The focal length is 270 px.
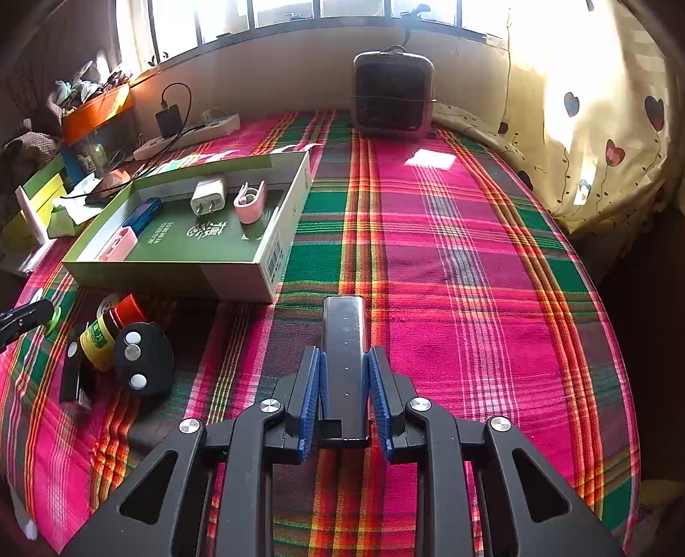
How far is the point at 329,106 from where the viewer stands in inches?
18.87

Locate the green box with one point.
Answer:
(239, 279)

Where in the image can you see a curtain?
[602,127]

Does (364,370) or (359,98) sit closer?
(364,370)

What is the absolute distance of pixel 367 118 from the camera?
33.0 centimetres

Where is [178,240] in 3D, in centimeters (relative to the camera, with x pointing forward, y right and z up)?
(20.6, -14.8, 3.6)

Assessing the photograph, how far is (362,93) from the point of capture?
1.001 ft

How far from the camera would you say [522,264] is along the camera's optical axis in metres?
0.175

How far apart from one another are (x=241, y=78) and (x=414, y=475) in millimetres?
679

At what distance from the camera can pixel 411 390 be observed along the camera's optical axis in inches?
3.24

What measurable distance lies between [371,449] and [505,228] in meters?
0.207

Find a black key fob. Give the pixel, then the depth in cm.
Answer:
(142,359), 11.2 cm

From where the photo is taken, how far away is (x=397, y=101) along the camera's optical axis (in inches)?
11.74

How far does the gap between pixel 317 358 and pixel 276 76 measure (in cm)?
58.0

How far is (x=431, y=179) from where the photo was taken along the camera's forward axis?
0.260 meters

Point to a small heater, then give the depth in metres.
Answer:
(393,93), 0.292 metres

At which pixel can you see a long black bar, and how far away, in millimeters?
(344, 344), 117 millimeters

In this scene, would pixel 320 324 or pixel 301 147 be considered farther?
pixel 301 147

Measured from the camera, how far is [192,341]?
0.143 meters

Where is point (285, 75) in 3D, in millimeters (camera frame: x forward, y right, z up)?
(430, -118, 429)

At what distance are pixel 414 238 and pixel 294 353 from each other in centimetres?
12.1

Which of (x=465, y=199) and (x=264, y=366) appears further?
(x=465, y=199)
